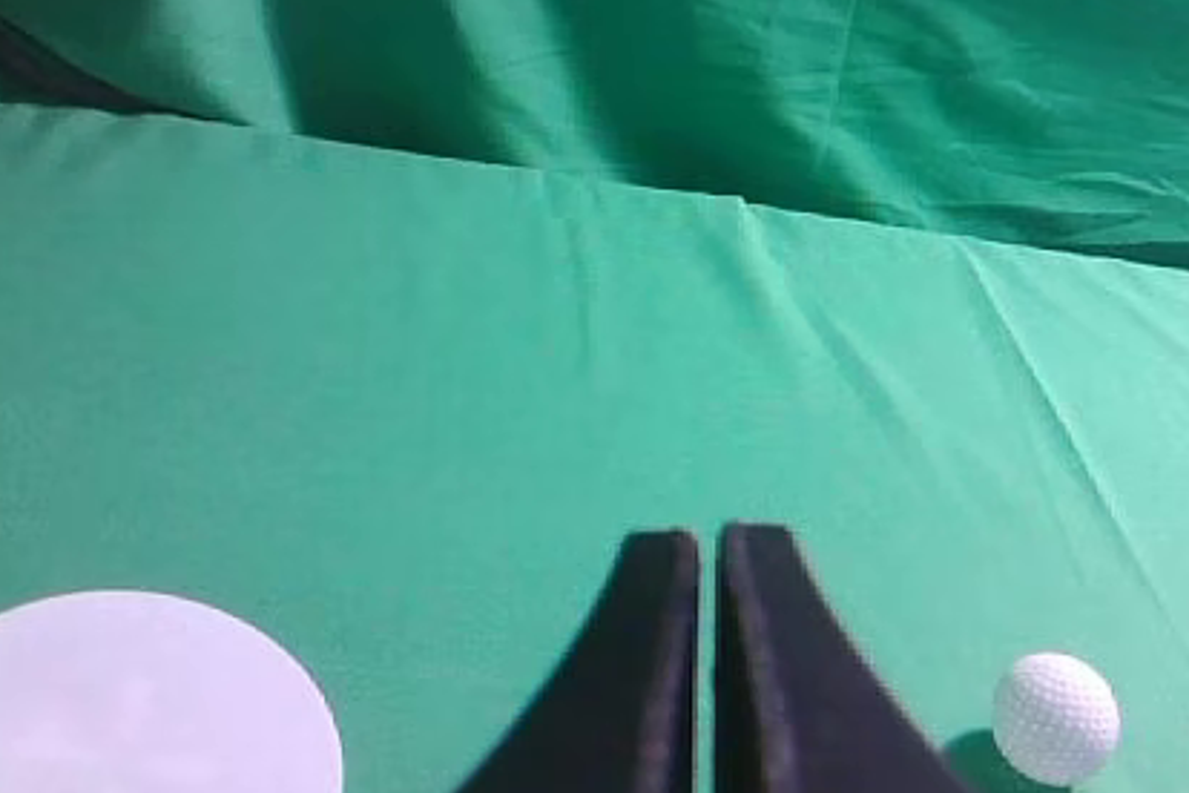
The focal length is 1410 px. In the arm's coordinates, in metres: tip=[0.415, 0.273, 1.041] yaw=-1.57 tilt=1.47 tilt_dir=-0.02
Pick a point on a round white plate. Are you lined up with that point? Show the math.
Round white plate: pixel (107, 771)
Where the gripper would land, going straight down: below the picture
Error right in the picture ≈ -0.105 m
Error up in the picture ≈ 0.179 m
Picture right, in the arm's axes = (cos(yaw), sin(yaw)) = (cos(-1.57), sin(-1.57)) = (0.001, -1.000)
Picture up, in the arm's axes = (-sin(yaw), cos(yaw)) = (1.000, 0.001)
Move = error right × picture right + error up × picture up = -0.105 × (0.001, -1.000) + 0.179 × (1.000, 0.001) = (0.179, 0.105) m
New position = tip + move = (0.415, 0.273) + (0.179, 0.105) = (0.594, 0.378) m
Distance to move = √(0.179² + 0.105²) = 0.208 m
Lined up (within 0.02 m)? 0.208 ≥ 0.02, so no
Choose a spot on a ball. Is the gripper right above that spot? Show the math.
Ball: pixel (1052, 711)
Where the gripper would land, going straight down: below the picture
Error right in the picture ≈ 0.157 m
Error up in the picture ≈ 0.231 m
Picture right, in the arm's axes = (cos(yaw), sin(yaw)) = (cos(-1.57), sin(-1.57)) = (0.001, -1.000)
Picture up, in the arm's axes = (-sin(yaw), cos(yaw)) = (1.000, 0.001)
Move = error right × picture right + error up × picture up = 0.157 × (0.001, -1.000) + 0.231 × (1.000, 0.001) = (0.231, -0.157) m
New position = tip + move = (0.415, 0.273) + (0.231, -0.157) = (0.646, 0.116) m
Distance to move = √(0.231² + (-0.157)²) = 0.279 m
Lined up (within 0.02 m)? 0.279 ≥ 0.02, so no
